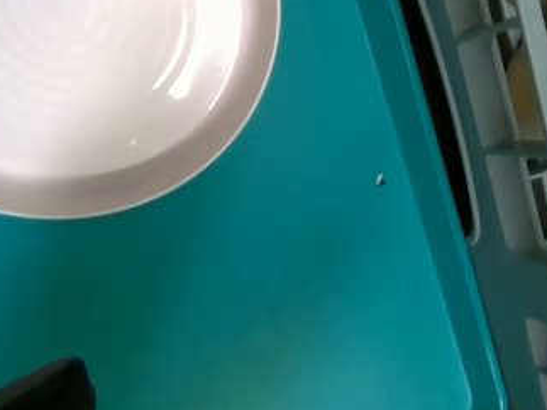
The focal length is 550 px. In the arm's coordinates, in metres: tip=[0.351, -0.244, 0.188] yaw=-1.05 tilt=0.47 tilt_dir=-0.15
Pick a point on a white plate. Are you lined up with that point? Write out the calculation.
White plate: pixel (48, 16)
Where the gripper would land: (240, 225)
Offset right in the image: about -0.083 m
Offset up in the image: about 0.096 m
Image right, in the arm's axes = (cos(yaw), sin(yaw)) = (cos(-1.05), sin(-1.05)) = (0.498, -0.867)
Image up, in the arm's axes = (-sin(yaw), cos(yaw)) = (0.867, 0.498)
Move = offset right * image right + offset up * image up = -0.083 * (0.498, -0.867) + 0.096 * (0.867, 0.498) = (0.042, 0.120) m
New position = tip + move = (0.351, -0.244) + (0.042, 0.120) = (0.393, -0.124) m
Distance to move = sqrt(0.042^2 + 0.120^2) = 0.127 m
Lined up (within 0.02 m)? 0.127 >= 0.02, so no
